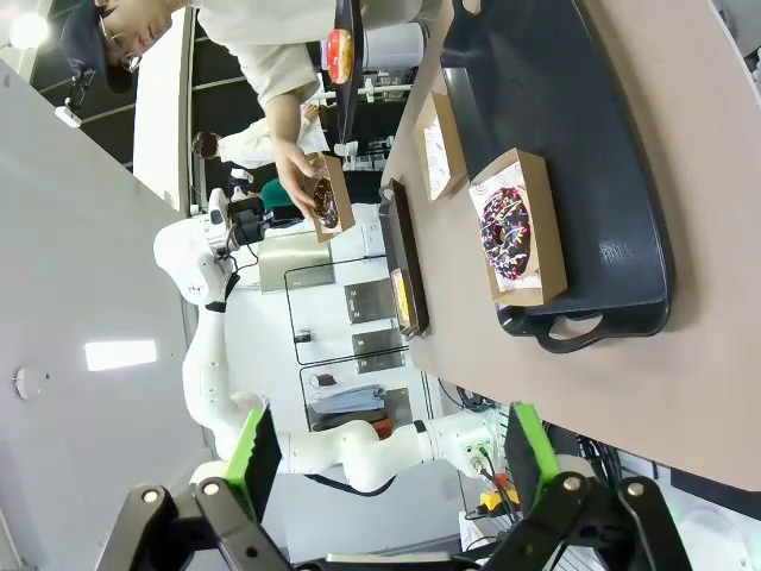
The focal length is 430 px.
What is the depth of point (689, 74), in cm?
19.0
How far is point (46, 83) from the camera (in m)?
3.67
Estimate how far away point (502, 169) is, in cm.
40.0
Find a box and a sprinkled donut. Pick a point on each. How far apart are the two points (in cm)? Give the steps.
Box: pixel (542, 280), depth ≈ 36.2 cm
Sprinkled donut: pixel (505, 231), depth ≈ 40.3 cm
Gap in the image plane ≈ 5.3 cm
Depth gap = 40.3 - 36.2 = 4.1 cm
Total distance = √(gap in the image plane² + depth gap²) = √(5.3² + 4.1²) = 6.7 cm
